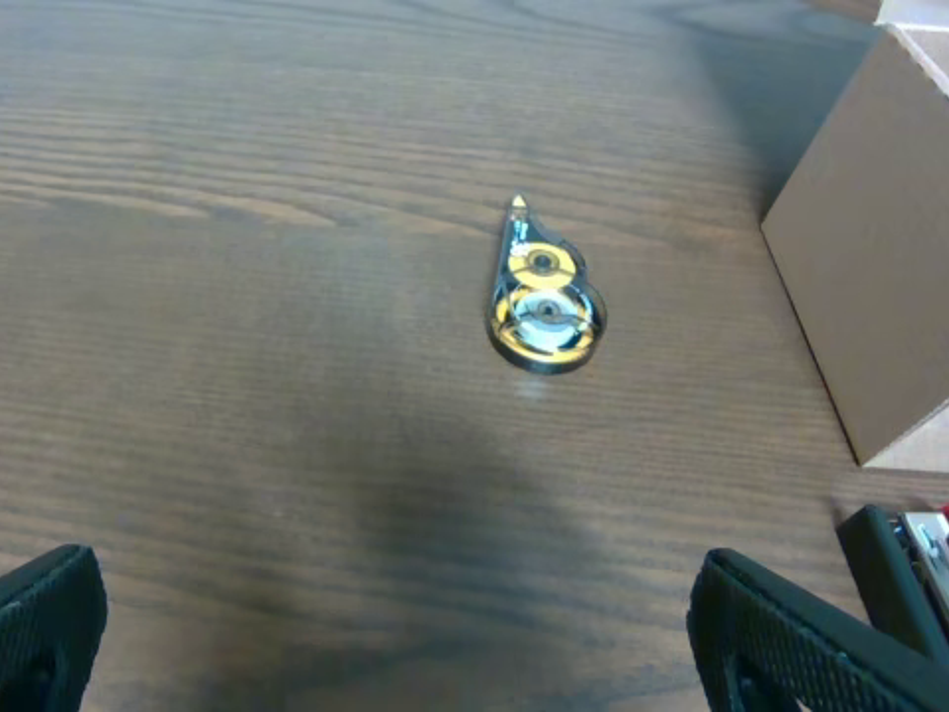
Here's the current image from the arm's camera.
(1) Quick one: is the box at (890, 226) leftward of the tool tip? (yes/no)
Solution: no
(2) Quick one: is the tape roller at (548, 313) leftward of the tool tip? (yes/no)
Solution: no
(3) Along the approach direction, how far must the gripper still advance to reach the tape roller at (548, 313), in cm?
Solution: Measured along the approach axis, the fingertips are short of the tape roller at (548, 313) by 16.9 cm.
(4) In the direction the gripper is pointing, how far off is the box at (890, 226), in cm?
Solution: To be level with the box at (890, 226), the gripper must still advance 15.5 cm.
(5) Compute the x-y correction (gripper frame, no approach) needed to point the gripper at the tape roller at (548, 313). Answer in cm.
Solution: In the gripper's own frame, pointing the fingers straight at the tape roller at (548, 313) calls for a shift of 6.3 cm to the right and 2.6 cm down.
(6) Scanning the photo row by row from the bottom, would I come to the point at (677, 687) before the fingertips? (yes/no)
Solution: Yes.
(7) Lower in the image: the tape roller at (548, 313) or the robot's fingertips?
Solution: The robot's fingertips are lower in the image.
